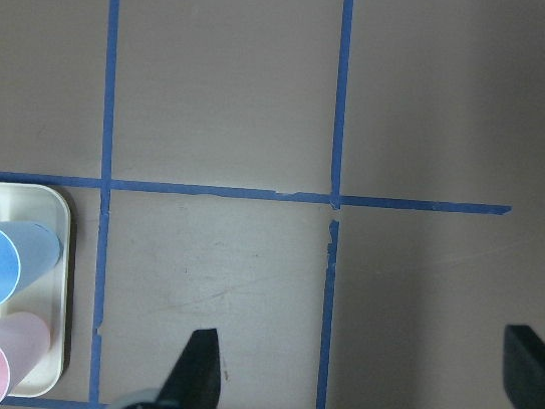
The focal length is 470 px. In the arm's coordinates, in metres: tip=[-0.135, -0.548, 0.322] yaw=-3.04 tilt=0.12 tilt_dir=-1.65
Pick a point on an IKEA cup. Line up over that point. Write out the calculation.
IKEA cup: pixel (29, 247)
Where the gripper would land: (331, 227)
Gap right in the image ≈ -0.275 m
Gap up in the image ≈ -0.006 m
Image right, in the arm's axes = (cos(yaw), sin(yaw)) = (cos(-3.04), sin(-3.04)) = (-0.995, -0.101)
Image up, in the arm's axes = (-sin(yaw), cos(yaw)) = (0.101, -0.995)
Move = gap right · image right + gap up · image up = -0.275 · (-0.995, -0.101) + (-0.006) · (0.101, -0.995) = (0.273, 0.034) m
New position = tip + move = (-0.135, -0.548) + (0.273, 0.034) = (0.138, -0.514) m
Length of the move = √(0.273² + 0.034²) = 0.275 m
Lined up already (within 0.02 m)? 0.275 ≥ 0.02, so no
